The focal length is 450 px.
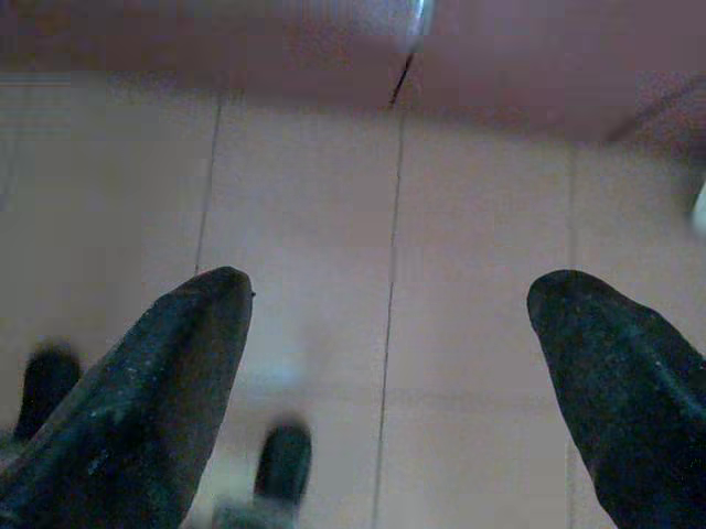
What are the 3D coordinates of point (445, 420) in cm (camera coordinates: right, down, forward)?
(14.5, 24.6, 66.1)

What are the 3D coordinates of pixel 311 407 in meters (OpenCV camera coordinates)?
(-0.055, 0.220, 0.644)

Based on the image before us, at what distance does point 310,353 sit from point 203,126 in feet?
1.27

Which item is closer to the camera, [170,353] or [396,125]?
[170,353]

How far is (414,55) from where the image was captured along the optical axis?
56.7 cm

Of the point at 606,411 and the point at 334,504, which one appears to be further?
the point at 334,504

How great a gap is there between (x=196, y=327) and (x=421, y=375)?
0.64 metres

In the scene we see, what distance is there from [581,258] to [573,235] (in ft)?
0.14

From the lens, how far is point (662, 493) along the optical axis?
0.199 feet

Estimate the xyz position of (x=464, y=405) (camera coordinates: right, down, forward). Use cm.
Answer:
(17.6, 22.5, 66.7)

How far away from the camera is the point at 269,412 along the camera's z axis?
0.64 metres

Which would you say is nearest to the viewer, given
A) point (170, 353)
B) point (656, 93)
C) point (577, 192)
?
point (170, 353)

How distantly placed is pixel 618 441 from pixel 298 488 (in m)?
0.62

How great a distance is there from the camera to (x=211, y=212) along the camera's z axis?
667 mm

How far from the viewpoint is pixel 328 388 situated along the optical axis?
25.64 inches

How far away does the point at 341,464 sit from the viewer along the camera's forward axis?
25.06 inches

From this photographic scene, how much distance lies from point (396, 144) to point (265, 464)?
0.52 m

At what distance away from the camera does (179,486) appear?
0.07m

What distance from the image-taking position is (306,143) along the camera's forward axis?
2.288ft

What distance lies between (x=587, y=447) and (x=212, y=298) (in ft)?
0.24

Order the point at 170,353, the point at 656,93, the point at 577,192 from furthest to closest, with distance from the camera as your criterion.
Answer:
the point at 577,192, the point at 656,93, the point at 170,353

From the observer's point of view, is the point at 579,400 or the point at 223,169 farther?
the point at 223,169

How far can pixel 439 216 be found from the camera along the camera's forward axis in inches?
27.91
